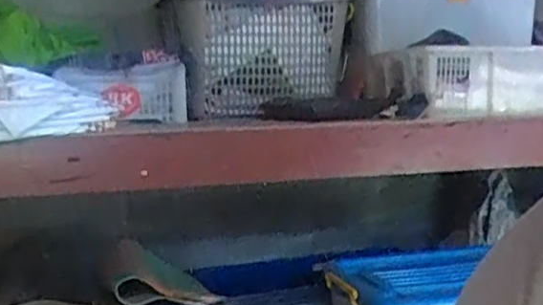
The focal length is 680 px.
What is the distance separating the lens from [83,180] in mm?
1215

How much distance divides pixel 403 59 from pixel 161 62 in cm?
54.0

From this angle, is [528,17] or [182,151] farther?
[528,17]

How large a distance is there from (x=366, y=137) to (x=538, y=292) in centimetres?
115.0

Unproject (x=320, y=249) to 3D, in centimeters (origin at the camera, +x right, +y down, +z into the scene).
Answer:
(15.1, 29.5, 207.2)

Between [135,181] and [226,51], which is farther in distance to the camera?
[226,51]

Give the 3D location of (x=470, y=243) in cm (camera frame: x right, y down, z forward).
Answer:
(53.2, 24.2, 180.9)

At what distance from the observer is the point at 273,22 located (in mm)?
1589

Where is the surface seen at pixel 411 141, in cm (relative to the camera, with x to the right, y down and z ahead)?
(28.2, -2.3, 136.9)

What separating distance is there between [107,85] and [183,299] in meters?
0.574

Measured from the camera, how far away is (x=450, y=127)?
4.552ft

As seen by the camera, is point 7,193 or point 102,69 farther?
point 102,69

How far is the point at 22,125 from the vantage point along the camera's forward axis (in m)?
1.144

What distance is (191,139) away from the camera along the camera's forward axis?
124.1 centimetres

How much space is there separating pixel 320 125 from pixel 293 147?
0.097m

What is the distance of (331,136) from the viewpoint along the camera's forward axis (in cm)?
137.2

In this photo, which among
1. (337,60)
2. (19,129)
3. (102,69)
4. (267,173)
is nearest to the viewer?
(19,129)

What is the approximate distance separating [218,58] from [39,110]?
0.505 m

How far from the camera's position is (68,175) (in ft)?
3.962

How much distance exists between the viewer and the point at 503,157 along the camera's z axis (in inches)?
54.84

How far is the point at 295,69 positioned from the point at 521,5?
2.218ft

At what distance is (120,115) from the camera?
4.667 ft

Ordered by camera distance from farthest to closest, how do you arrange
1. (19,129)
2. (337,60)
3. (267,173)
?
(337,60)
(267,173)
(19,129)
